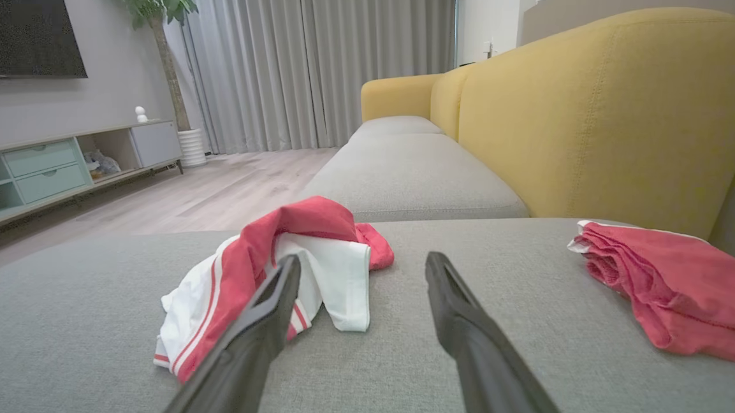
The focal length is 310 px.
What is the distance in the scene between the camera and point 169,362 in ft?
0.759

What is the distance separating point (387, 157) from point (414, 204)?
0.392m

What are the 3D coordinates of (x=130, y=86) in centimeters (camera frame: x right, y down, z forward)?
(-214.0, -108.7, 283.6)

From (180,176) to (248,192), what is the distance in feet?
3.720

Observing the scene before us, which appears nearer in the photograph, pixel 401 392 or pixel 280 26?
pixel 401 392

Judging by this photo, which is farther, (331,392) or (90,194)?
(90,194)

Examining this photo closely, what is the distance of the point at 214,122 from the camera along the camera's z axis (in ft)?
12.626

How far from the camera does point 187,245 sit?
0.460 m

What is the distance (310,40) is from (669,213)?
365.0 cm

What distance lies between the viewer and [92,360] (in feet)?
0.803

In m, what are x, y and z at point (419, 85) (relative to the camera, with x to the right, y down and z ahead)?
(0.432, -1.014, 2.762)

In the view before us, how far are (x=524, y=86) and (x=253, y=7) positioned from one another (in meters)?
3.610

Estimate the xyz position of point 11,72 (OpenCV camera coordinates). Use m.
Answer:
(-2.162, -0.822, 1.809)

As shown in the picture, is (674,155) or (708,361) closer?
(708,361)

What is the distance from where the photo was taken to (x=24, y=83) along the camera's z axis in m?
1.958

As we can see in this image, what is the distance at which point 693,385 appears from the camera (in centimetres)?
19.8

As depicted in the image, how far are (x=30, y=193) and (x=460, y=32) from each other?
3.500 meters

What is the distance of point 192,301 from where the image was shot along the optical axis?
253mm

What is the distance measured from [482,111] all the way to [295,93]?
116.23 inches

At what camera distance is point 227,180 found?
257.8 centimetres

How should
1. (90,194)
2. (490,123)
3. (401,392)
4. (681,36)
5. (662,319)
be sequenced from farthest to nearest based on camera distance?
(90,194)
(490,123)
(681,36)
(662,319)
(401,392)

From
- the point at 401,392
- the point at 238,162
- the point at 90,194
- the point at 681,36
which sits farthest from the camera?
the point at 238,162

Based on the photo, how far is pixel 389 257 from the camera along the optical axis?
1.134 ft
